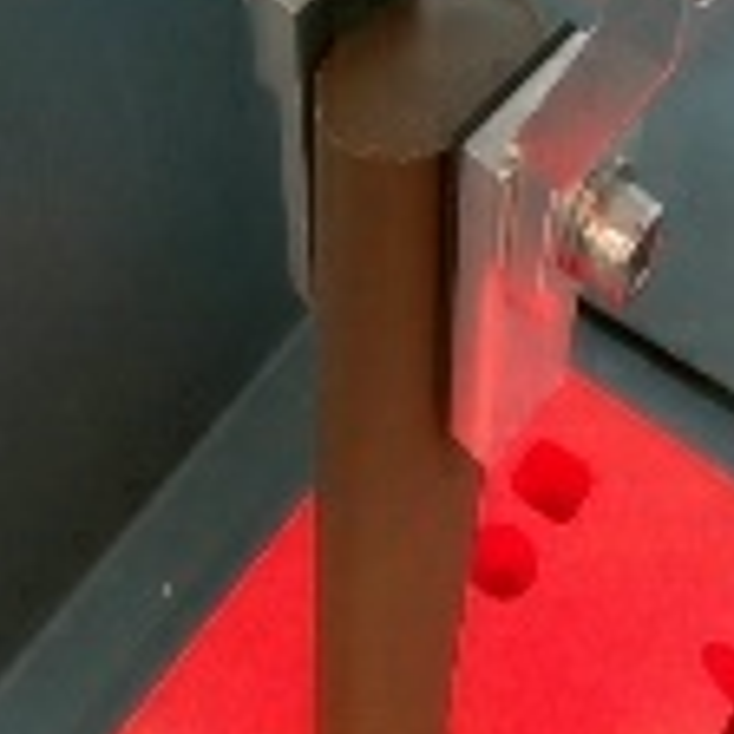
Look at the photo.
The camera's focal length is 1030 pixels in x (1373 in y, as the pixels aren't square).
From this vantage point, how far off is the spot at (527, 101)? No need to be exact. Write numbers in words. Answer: One hundred twenty millimetres
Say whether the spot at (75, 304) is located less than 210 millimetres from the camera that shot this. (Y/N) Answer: N
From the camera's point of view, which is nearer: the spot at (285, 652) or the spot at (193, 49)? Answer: The spot at (285, 652)
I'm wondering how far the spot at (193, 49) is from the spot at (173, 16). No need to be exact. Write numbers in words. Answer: Ten millimetres
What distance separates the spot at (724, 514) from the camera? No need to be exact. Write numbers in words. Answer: Two hundred fifty-nine millimetres
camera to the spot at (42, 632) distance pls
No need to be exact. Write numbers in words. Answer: Two hundred eighty-seven millimetres
